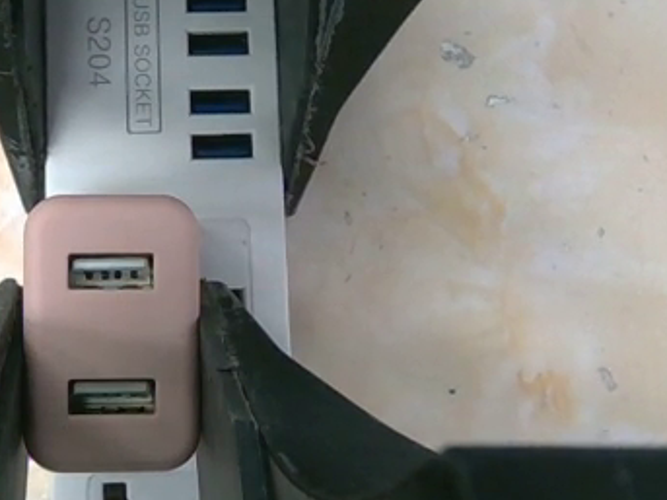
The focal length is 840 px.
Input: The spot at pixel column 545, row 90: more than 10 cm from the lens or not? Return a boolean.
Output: true
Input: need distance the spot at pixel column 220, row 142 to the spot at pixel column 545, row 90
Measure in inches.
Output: 4
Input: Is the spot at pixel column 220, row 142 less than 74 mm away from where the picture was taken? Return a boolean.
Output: false
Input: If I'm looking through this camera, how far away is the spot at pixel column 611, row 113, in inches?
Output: 9
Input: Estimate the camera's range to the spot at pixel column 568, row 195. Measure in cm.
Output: 22
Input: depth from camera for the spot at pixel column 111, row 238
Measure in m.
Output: 0.12
